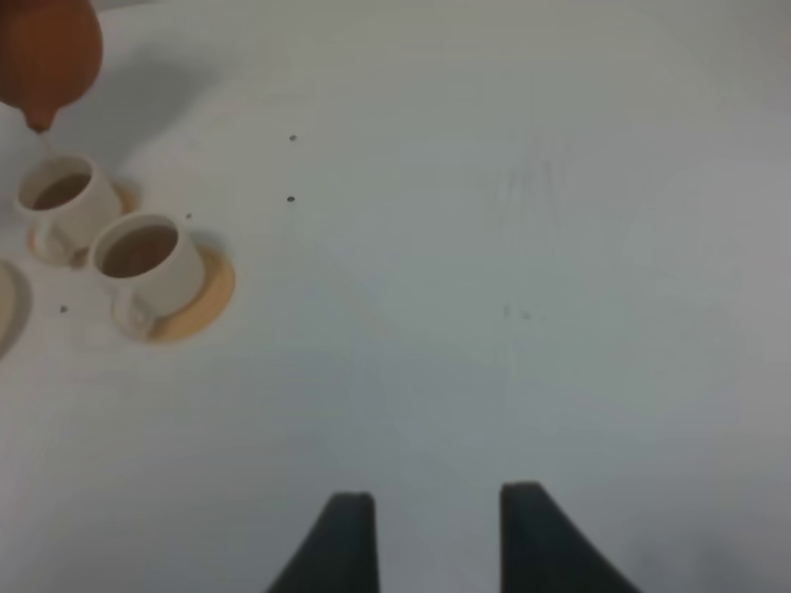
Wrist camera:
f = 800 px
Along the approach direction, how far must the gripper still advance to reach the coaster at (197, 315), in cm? 34.6 centimeters
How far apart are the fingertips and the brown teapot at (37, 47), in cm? 42.1 centimeters
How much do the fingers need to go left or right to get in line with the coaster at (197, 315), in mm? left by 123 millimeters
